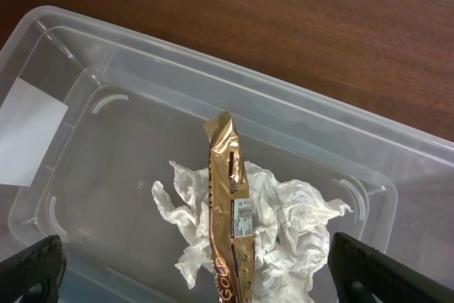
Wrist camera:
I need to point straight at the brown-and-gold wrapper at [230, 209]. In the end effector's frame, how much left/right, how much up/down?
1.0 in right / 2.4 in down.

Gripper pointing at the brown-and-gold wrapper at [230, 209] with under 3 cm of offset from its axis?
No.

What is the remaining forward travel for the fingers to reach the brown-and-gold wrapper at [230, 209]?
3.9 in forward.

